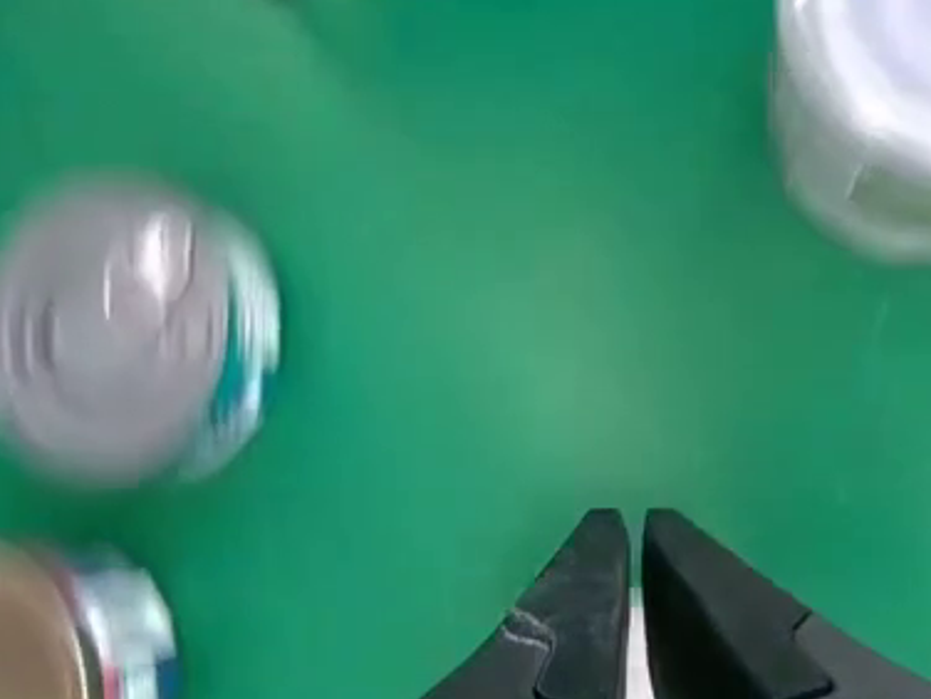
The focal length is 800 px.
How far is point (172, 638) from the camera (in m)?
0.260
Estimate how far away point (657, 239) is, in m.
0.244
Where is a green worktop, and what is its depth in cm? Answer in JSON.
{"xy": [575, 296], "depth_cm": 24.8}
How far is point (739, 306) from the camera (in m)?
0.238
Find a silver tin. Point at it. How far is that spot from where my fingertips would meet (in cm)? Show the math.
Where the fingertips would meet: pixel (642, 541), depth: about 10.9 cm
Silver tin: pixel (127, 333), depth: about 24.3 cm
Forward = object depth - fingertip depth = 24.3 - 10.9 = 13.4 cm
Right of the fingertips: about -14.5 cm
Down from the fingertips: about -4.1 cm
Straight-line distance = sqrt(forward^2 + right^2 + down^2) = sqrt(13.4^2 + (-14.5)^2 + (-4.1)^2) = 20.2 cm
